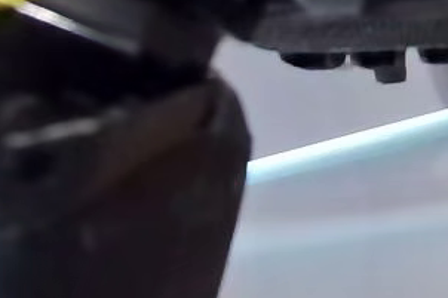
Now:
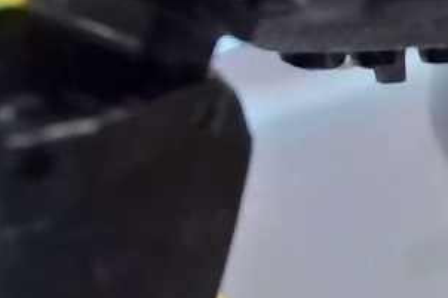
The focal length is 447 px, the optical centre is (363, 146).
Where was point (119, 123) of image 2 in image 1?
on the gripper
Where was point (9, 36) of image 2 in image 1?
on the gripper
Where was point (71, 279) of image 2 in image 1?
on the gripper
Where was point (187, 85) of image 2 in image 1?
on the gripper
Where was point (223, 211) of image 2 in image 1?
on the gripper
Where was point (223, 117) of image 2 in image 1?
on the gripper
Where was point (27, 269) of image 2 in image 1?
on the gripper
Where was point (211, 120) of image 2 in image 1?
on the gripper
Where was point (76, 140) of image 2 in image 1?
on the gripper
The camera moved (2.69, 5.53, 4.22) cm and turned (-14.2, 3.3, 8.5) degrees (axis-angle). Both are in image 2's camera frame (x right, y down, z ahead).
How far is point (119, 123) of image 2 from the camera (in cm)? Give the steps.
Same point in image 1: it moves with the camera, so can't triangulate
Estimated depth ~ 4.6 cm
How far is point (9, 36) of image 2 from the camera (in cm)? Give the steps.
Same point in image 1: it moves with the camera, so can't triangulate
Estimated depth ~ 4.6 cm
